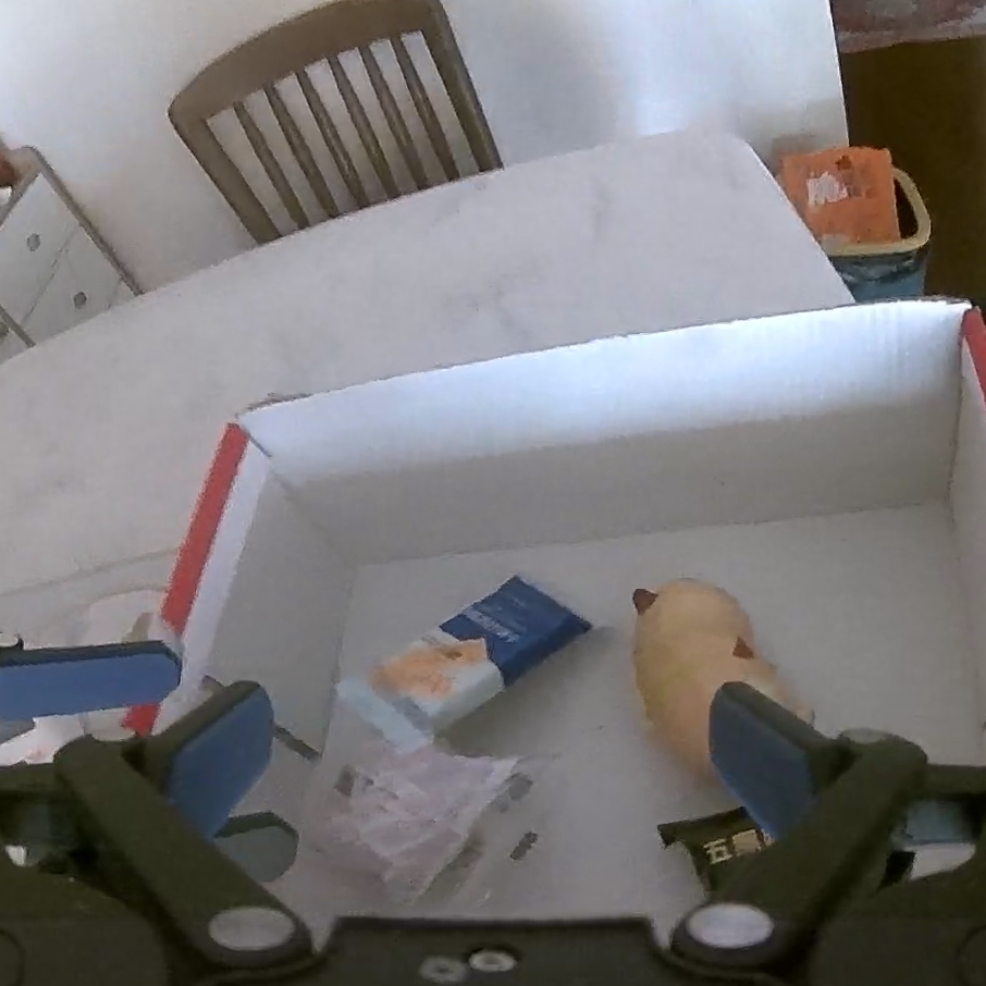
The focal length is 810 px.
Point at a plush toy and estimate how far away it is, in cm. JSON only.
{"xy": [695, 633], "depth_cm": 26.2}
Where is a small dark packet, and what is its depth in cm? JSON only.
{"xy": [719, 839], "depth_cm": 23.4}
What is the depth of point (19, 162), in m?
1.13
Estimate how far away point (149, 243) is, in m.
1.32
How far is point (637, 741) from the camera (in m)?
0.29
